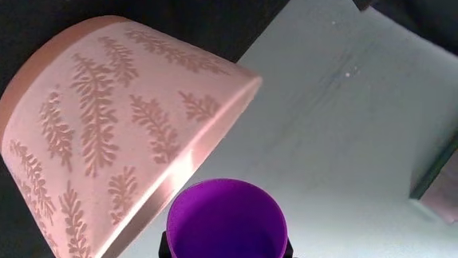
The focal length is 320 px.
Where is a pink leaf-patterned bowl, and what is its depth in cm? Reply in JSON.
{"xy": [109, 117], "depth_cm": 11.5}
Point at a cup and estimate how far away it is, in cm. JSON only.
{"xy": [227, 229], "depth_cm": 16.4}
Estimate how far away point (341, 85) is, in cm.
78.5
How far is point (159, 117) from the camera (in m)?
0.11
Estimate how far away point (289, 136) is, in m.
0.78
